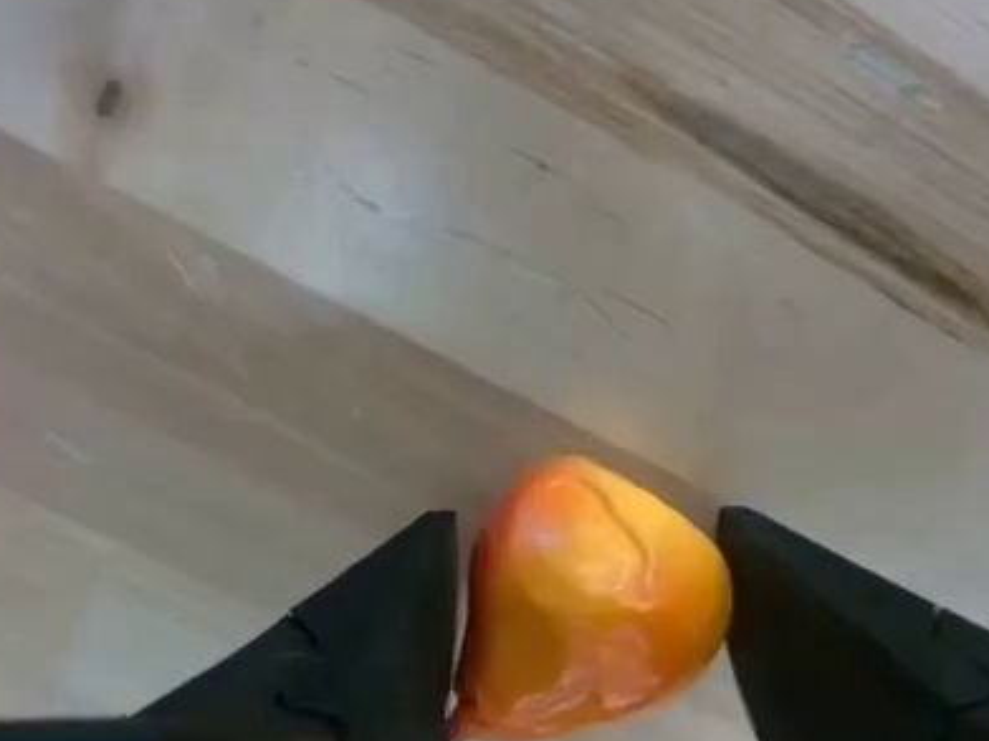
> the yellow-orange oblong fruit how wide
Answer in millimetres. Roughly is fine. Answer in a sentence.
That'd be about 28 millimeters.
